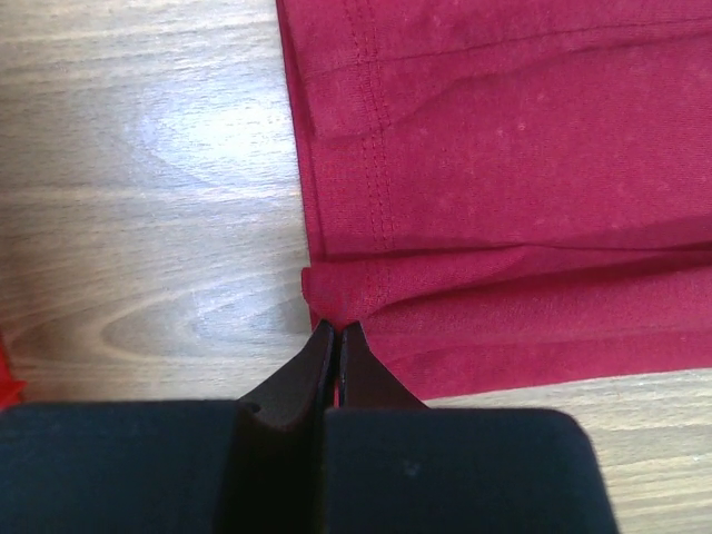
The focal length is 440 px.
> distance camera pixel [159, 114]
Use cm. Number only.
13.9
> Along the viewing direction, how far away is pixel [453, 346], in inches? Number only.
6.6
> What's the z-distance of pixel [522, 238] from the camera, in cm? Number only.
15.6
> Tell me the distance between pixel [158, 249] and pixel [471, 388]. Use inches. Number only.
5.1
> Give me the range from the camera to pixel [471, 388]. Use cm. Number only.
17.4
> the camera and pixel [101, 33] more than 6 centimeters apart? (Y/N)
Y
